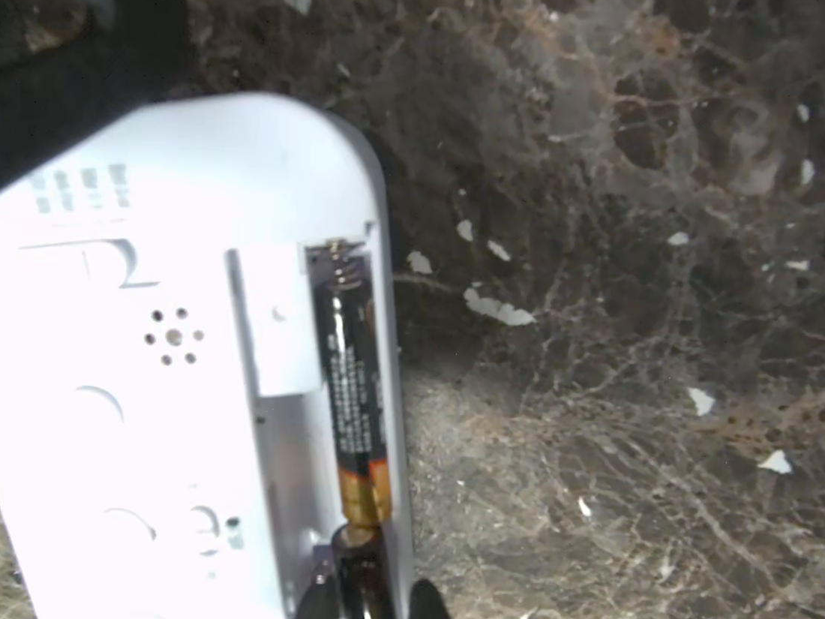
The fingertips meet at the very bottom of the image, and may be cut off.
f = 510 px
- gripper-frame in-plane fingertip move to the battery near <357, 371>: left by 0.002 m, up by 0.043 m
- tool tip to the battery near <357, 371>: 0.044 m
